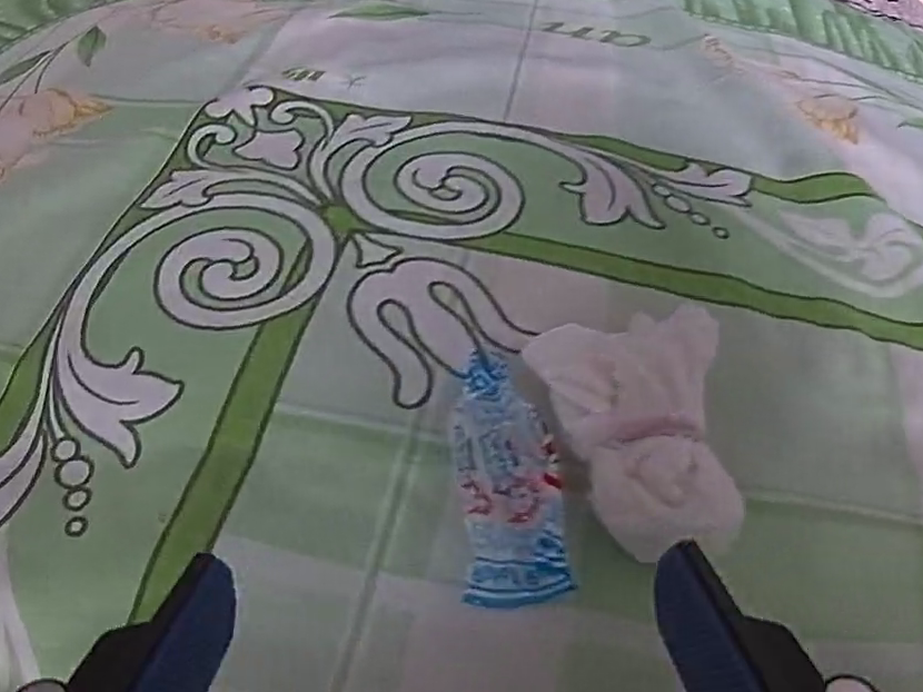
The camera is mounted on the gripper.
Prompt: If the camera were level and pointing due south, would the crumpled white tissue be toward the east or west?
Response: west

Prompt: Suppose you trimmed away the right half of the picture. Would most of the crumpled white tissue remain?
Response: no

